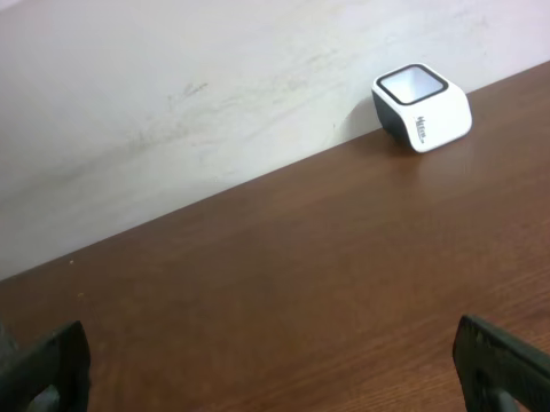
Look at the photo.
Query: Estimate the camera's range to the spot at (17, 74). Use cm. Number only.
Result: 53.6
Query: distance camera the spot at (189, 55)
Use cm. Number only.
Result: 54.7
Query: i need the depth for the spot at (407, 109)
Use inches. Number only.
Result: 19.3
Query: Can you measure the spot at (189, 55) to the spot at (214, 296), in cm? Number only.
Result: 35.4
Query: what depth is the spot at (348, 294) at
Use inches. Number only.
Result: 13.7
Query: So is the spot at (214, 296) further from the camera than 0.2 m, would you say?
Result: Yes.
